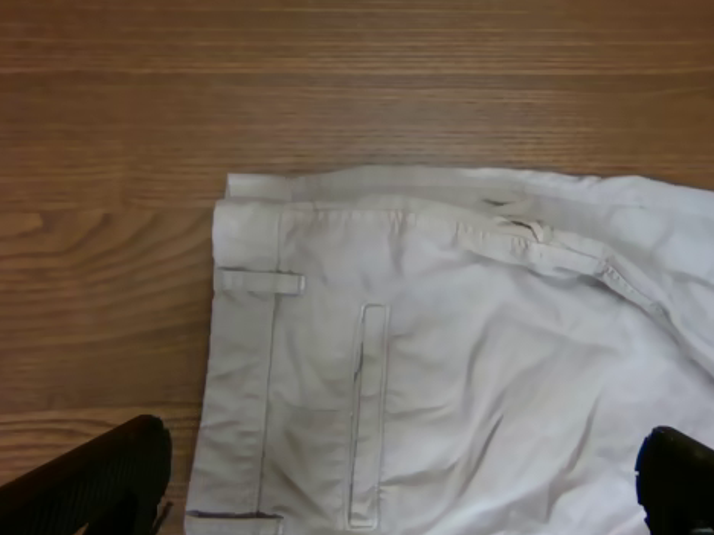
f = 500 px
Please report the distance between the lens and the spot at column 220, row 407.
Answer:
approx. 32.6 centimeters
How far apart are the spot at column 420, row 220 and the waistband at column 360, row 217 in real space, point to point?
Answer:
approx. 4.0 centimeters
Need depth of the waistband at column 360, row 217 from the camera.
Answer:
approx. 33.1 centimeters
how far between the spot at column 273, row 291 and the spot at column 220, row 407
Answer:
approx. 8.1 centimeters
For this image, determine the depth of the spot at column 67, row 435.
Answer:
approx. 32.3 centimeters
Give an estimate of the distance between the spot at column 51, row 37 and the spot at column 0, row 323.
Answer:
approx. 18.1 centimeters
Using depth, how far is the spot at column 542, row 60 from the spot at column 67, row 435?
Answer:
approx. 40.3 centimeters
